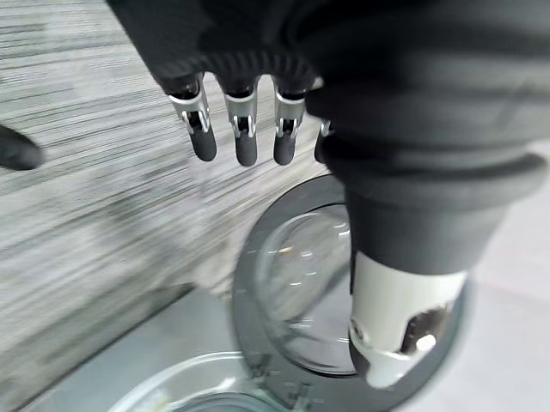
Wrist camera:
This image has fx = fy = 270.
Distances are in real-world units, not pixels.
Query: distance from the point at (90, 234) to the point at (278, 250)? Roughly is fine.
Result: 39 centimeters
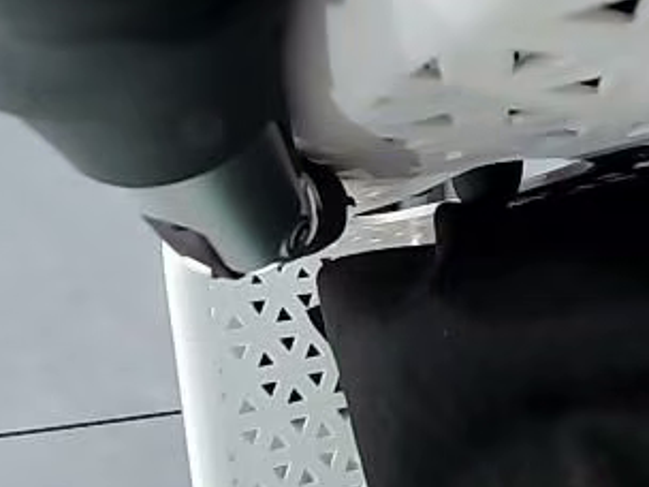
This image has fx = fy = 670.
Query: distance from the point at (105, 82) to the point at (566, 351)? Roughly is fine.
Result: 11 centimeters
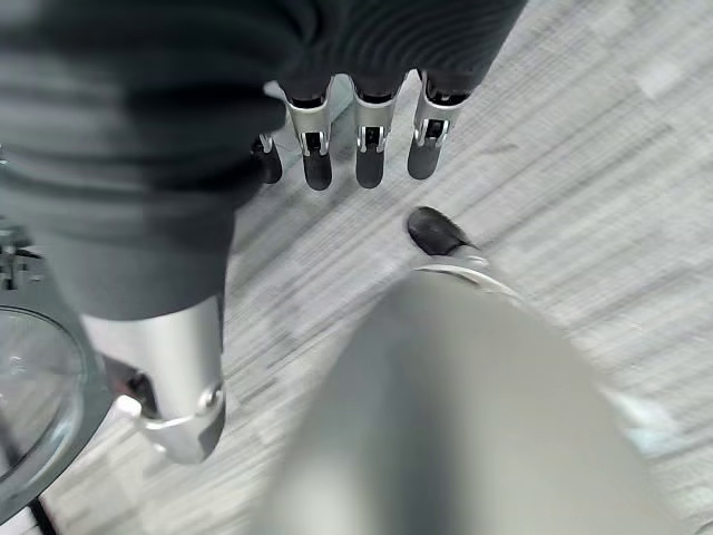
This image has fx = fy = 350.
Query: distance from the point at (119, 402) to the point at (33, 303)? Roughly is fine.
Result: 51 centimeters
